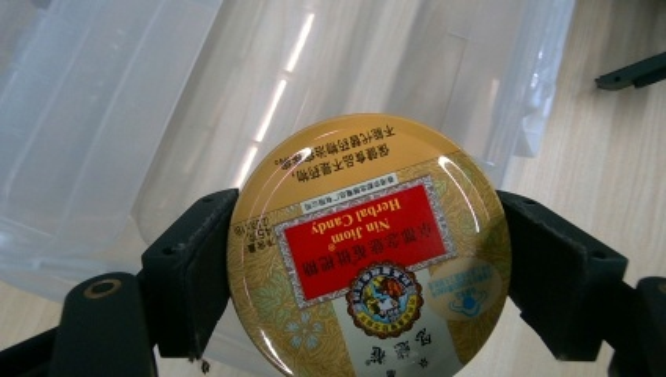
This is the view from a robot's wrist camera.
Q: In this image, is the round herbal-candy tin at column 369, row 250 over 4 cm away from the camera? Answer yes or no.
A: yes
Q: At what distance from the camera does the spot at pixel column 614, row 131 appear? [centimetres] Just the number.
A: 24.0
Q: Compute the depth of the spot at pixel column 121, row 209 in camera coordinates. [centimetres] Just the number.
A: 22.8
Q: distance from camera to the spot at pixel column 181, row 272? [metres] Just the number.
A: 0.065
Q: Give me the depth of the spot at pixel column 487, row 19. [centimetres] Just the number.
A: 25.3
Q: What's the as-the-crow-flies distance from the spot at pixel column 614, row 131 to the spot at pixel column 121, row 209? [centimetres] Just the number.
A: 34.7
